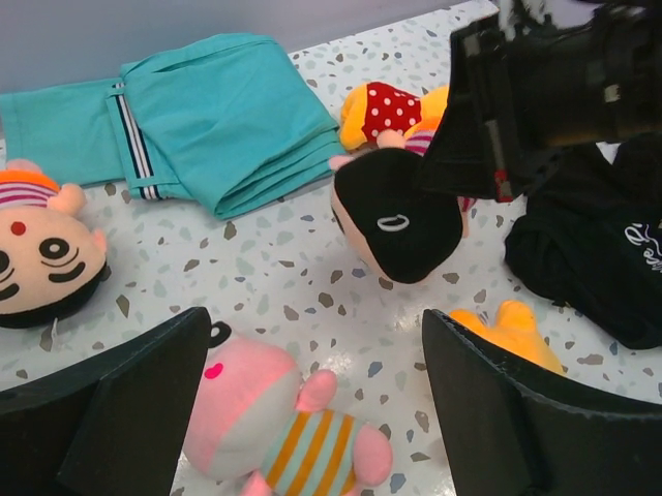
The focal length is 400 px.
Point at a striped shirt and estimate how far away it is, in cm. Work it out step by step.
Pixel: (308, 459)
Opposite edges: (267, 452), (352, 452)
Size in pixels = 352 − 267 = 85 px
Physical size ≈ 6.6 cm
Distance from the camera = focal length × physical size / size in pixels = 400 × 6.6 / 85 = 31.1 cm
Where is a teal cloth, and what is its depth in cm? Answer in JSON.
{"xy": [214, 123], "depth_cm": 48.3}
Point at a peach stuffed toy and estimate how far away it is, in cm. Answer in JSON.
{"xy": [265, 424], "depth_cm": 30.6}
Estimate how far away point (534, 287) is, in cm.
46.0
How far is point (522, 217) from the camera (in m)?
0.49
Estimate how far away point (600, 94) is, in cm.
18.6
